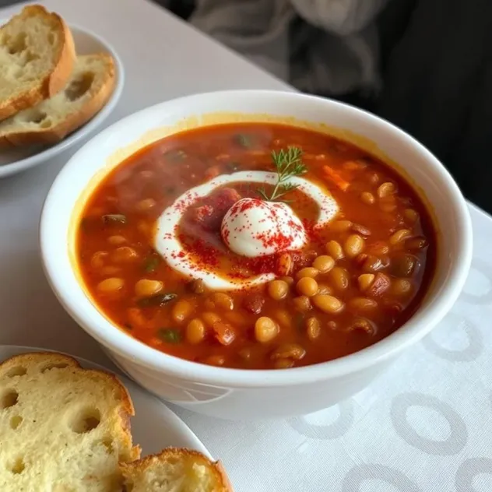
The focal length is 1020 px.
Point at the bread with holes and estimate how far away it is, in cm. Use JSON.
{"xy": [175, 473], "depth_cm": 35.8}
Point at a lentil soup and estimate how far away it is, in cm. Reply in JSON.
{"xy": [257, 247], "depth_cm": 42.5}
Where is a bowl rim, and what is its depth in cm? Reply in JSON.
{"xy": [270, 376], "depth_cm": 35.4}
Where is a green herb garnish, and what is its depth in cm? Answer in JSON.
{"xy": [285, 172], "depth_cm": 47.1}
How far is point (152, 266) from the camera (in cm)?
42.6
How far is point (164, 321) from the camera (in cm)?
40.5
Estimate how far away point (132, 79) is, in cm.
60.7
